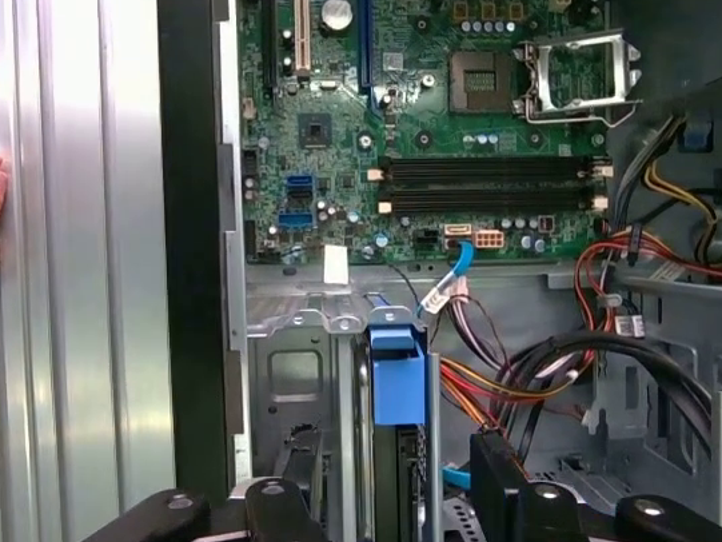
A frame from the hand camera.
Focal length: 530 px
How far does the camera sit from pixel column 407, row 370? 213 millimetres.
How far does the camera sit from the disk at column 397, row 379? 213 millimetres.
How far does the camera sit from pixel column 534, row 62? 343 millimetres.
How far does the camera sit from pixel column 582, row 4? 347 millimetres.
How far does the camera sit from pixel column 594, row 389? 323 millimetres.
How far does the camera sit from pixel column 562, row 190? 350 millimetres.
